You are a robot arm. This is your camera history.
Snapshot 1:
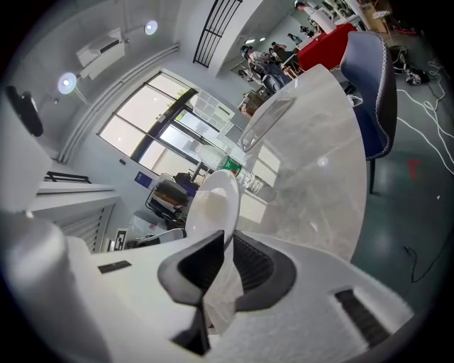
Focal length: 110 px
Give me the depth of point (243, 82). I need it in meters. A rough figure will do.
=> About 4.3 m.
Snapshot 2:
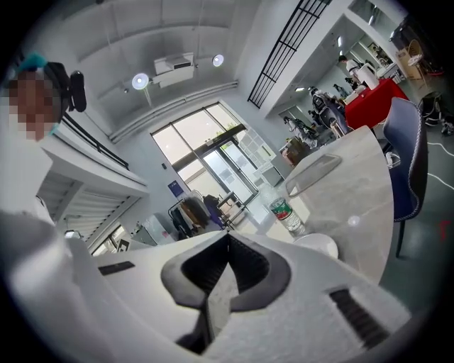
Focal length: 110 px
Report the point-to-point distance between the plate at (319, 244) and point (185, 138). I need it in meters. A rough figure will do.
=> About 4.6 m.
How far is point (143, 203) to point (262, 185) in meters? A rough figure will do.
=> About 3.7 m.
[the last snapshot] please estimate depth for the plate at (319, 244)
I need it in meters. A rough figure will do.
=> About 0.2 m.
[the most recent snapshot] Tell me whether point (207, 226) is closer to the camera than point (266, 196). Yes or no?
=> No.
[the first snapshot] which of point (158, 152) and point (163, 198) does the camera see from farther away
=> Point (158, 152).
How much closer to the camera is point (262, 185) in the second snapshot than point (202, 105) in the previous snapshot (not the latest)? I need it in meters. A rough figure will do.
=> 2.5 m.
